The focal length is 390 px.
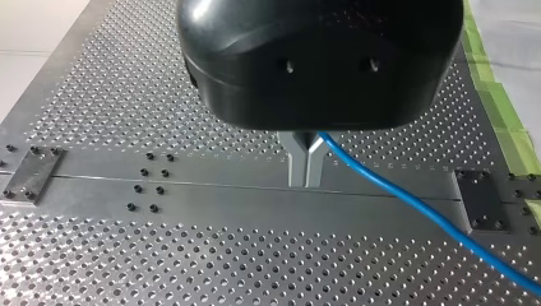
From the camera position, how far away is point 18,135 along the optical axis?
601 millimetres

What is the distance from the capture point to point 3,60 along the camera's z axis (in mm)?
796

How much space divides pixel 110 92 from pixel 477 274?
621 mm

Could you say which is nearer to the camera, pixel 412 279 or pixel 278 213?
pixel 412 279

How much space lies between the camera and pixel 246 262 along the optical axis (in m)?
0.472

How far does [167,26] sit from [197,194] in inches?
17.32

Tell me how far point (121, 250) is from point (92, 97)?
12.17 inches

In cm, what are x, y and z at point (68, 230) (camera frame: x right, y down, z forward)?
(-26.4, 8.3, 49.8)

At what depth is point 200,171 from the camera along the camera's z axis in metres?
0.561

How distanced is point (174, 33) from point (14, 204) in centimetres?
44.0

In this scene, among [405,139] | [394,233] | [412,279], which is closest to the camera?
[412,279]

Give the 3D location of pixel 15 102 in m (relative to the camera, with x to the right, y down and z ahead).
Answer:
(-0.461, -0.111, 0.692)

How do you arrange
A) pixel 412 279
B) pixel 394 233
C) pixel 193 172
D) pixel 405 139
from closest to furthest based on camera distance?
pixel 412 279, pixel 394 233, pixel 193 172, pixel 405 139

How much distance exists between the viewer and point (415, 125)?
62.7cm

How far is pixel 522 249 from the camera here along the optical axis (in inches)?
19.28

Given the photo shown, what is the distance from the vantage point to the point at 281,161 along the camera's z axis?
57.5 cm

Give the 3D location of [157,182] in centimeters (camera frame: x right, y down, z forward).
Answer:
(-16.5, 2.5, 54.7)

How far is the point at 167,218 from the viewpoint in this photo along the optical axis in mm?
511

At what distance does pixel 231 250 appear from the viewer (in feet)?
1.581

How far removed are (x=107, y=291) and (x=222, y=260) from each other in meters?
0.134

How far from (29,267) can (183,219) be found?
0.185 metres

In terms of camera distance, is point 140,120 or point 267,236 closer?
point 267,236

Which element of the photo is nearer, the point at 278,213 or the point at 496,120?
the point at 278,213
